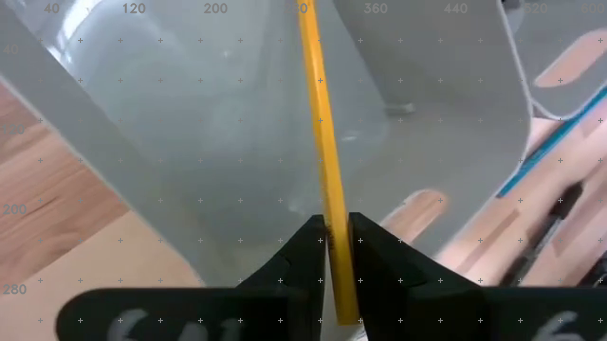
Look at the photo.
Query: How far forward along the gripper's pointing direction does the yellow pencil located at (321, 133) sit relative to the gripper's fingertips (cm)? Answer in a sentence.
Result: In the pointing direction, the distance still to close between the jaws and the yellow pencil located at (321, 133) is 0.6 centimetres.
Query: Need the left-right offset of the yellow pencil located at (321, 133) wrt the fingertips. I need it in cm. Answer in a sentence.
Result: For the fingers to line up with the yellow pencil located at (321, 133), the hand should shift 0.5 centimetres to the left.
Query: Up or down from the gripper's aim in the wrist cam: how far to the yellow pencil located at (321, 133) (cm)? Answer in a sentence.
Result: From the hand camera's perspective, the yellow pencil located at (321, 133) is offset from the gripper centerline by 3.3 centimetres up.
